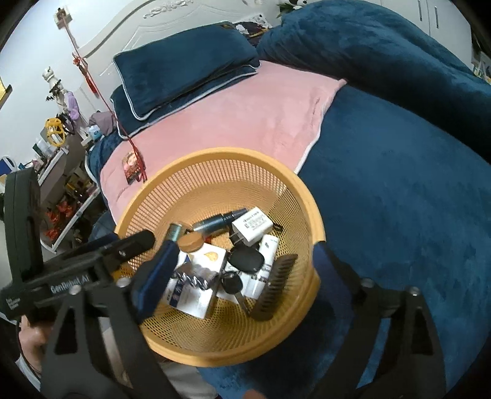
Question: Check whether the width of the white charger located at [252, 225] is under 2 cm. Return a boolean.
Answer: False

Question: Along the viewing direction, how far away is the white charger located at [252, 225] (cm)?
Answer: 23.8 cm

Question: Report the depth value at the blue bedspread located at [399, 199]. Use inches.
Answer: 9.0 in

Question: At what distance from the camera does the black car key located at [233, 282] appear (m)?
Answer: 0.209 m

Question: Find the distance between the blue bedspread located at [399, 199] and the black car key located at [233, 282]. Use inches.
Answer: 11.1 in

